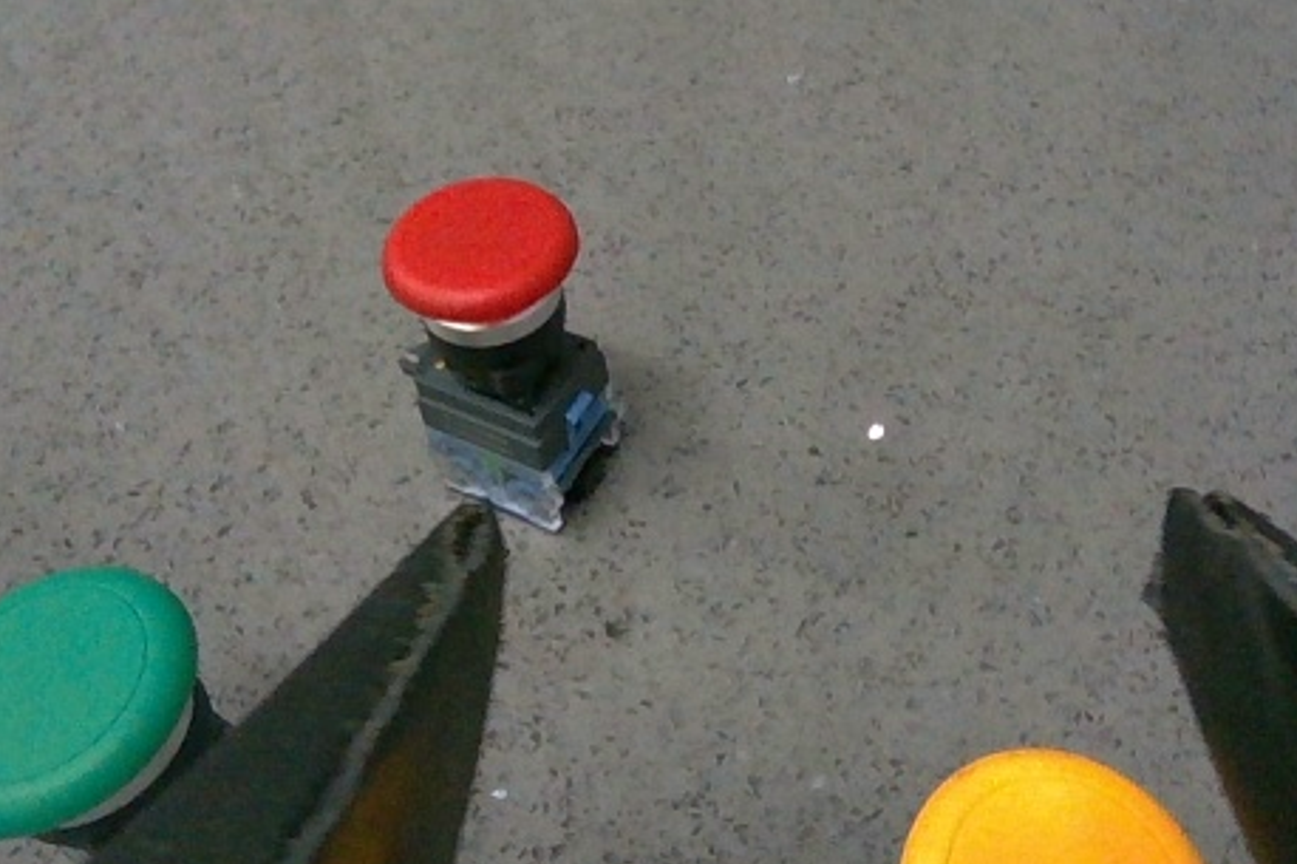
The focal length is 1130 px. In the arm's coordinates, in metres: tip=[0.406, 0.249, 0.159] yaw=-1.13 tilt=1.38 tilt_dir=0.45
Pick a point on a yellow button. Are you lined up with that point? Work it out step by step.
Yellow button: pixel (1060, 862)
Spot straight below the gripper: below the picture
Error right in the picture ≈ 0.034 m
Error up in the picture ≈ -0.003 m
Picture right, in the arm's axes = (cos(yaw), sin(yaw)) = (cos(-1.13), sin(-1.13)) = (0.427, -0.904)
Picture up, in the arm's axes = (-sin(yaw), cos(yaw)) = (0.904, 0.427)
Move = error right · picture right + error up · picture up = 0.034 · (0.427, -0.904) + (-0.003) · (0.904, 0.427) = (0.012, -0.032) m
Goal = tip + move = (0.406, 0.249) + (0.012, -0.032) = (0.418, 0.217) m
Length of the move = √(0.012² + (-0.032)²) = 0.034 m
Lined up (within 0.02 m)? 0.034 ≥ 0.02, so no
